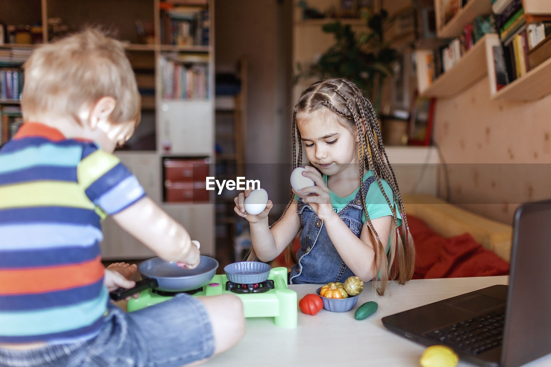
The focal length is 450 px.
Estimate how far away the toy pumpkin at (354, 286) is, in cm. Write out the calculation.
Endpoints: (343, 286), (363, 286)
True size ≈ 4.0 cm
Size in the image = 363 − 343 = 20 px
Depth = focal length × true size / size in the image = 450 × 4.0 / 20 = 90.0 cm
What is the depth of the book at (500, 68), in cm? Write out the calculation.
Endpoints: (498, 45), (502, 87)
True size ≈ 16.8 cm
Size in the image = √((502 − 498)² + (87 − 45)²) = 42 px
Depth = focal length × true size / size in the image = 450 × 16.8 / 42 = 180.0 cm
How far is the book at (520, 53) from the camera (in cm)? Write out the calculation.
Endpoints: (517, 34), (521, 76)
True size ≈ 15.3 cm
Size in the image = √((521 − 517)² + (76 − 34)²) = 42 px
Depth = focal length × true size / size in the image = 450 × 15.3 / 42 = 163.9 cm
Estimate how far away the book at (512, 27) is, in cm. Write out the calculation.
Endpoints: (499, 36), (524, 14)
True size ≈ 12.2 cm
Size in the image = √((524 − 499)² + (36 − 14)²) = 33 px
Depth = focal length × true size / size in the image = 450 × 12.2 / 33 = 166.4 cm
